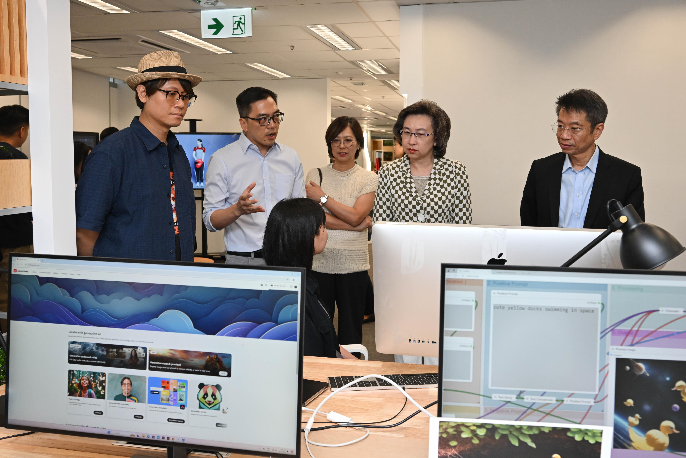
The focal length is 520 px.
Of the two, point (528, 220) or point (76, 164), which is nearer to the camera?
point (528, 220)

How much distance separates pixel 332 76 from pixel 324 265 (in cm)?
737

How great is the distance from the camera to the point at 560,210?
2.70 metres

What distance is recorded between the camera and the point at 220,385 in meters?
1.02

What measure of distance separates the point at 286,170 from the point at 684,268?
3783mm

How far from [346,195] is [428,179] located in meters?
0.91

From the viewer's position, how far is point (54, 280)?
1.09 m

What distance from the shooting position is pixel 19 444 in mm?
1230

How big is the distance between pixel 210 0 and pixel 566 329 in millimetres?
5252

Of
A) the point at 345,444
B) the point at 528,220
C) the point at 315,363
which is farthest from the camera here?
the point at 528,220

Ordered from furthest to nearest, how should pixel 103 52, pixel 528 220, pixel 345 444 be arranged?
pixel 103 52
pixel 528 220
pixel 345 444

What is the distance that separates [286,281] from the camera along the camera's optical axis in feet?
3.27

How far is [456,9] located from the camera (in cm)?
508

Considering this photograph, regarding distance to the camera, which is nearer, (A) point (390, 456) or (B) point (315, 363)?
(A) point (390, 456)

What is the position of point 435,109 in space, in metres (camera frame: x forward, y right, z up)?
(2.62, 0.46, 0.60)

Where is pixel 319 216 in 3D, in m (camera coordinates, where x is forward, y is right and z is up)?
(1.94, -0.09, 0.05)

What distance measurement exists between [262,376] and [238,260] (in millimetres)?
1870

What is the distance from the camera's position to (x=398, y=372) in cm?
169

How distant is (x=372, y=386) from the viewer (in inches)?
61.6

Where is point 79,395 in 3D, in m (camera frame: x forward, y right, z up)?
(1.07, -0.54, -0.34)

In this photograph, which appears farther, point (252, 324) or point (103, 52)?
point (103, 52)

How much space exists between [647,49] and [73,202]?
4.84 metres

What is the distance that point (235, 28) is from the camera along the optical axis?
5.58 m
